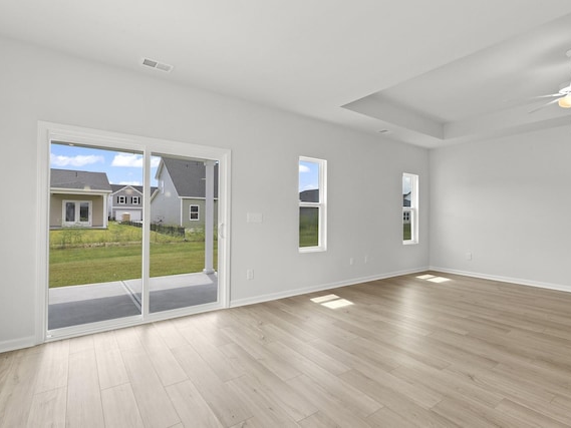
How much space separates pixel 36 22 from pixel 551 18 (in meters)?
4.25

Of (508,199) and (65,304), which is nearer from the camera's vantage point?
(65,304)

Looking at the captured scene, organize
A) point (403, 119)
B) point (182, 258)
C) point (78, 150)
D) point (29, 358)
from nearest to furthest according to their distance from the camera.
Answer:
point (29, 358) → point (78, 150) → point (182, 258) → point (403, 119)

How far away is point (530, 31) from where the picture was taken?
2.74 m

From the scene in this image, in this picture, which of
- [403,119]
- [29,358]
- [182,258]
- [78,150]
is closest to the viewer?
[29,358]

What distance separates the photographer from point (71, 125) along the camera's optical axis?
2.98 meters

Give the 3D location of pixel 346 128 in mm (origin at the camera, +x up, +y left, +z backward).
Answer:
(1543, -1119, -5210)

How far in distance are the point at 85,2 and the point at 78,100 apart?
3.47ft

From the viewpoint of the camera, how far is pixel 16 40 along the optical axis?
2.77 metres

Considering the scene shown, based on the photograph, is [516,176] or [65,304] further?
[516,176]

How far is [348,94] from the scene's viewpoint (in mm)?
3800

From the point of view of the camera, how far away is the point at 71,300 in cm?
327

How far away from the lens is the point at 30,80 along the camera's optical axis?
2818 mm

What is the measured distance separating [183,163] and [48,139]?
4.31ft

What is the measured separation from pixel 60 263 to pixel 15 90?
5.51ft

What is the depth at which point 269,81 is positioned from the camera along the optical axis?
3.50 meters

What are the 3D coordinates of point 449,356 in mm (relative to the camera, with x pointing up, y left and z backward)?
(-1248, -1436, -2489)

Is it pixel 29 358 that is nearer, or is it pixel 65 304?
pixel 29 358

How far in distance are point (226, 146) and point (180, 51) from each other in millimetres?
1246

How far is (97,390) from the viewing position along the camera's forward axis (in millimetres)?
2053

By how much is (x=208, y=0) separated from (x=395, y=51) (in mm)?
1775

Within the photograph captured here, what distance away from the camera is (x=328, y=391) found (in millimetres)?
2001

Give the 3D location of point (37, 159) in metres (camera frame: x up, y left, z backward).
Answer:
(0.52, 2.36, -2.84)
